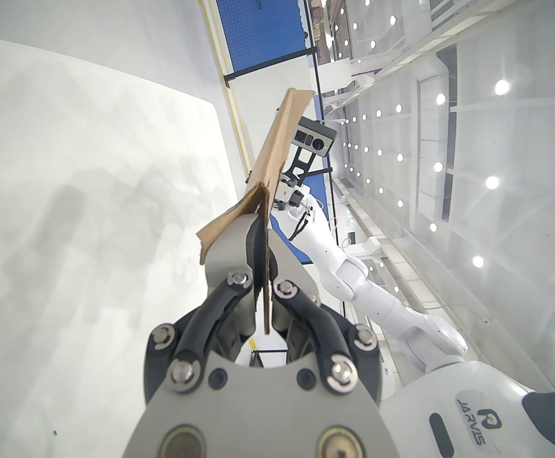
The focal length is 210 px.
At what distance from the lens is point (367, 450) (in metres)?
0.04

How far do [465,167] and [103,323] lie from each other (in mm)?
4750

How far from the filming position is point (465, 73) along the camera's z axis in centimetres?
283.8

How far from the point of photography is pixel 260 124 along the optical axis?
278.9 cm

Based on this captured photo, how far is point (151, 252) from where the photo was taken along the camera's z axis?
0.948 feet

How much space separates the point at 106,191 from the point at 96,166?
0.092 ft

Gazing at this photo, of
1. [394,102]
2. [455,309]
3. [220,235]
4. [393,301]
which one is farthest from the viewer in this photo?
[394,102]

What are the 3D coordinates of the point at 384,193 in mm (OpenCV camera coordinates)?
(3200, -1053, 5497)

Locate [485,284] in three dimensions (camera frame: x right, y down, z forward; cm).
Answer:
(372.7, 88.3, 324.4)

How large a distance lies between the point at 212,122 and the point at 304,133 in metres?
0.35

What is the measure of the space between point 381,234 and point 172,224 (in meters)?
6.34

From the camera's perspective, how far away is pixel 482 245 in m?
3.21

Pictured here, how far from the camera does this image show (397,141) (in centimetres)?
464.9

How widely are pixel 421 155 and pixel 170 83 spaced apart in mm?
4744

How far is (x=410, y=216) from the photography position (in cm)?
474.7

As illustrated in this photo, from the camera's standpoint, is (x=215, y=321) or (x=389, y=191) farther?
(x=389, y=191)

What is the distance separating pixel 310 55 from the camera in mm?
2386

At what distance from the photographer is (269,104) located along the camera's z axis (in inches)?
105.19

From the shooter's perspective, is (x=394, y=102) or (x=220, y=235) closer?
(x=220, y=235)

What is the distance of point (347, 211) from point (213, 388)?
622.3 cm

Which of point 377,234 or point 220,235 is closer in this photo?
point 220,235

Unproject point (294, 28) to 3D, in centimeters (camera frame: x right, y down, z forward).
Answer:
(33.8, -238.6, 229.1)

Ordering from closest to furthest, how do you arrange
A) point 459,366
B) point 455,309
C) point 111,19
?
point 459,366
point 111,19
point 455,309
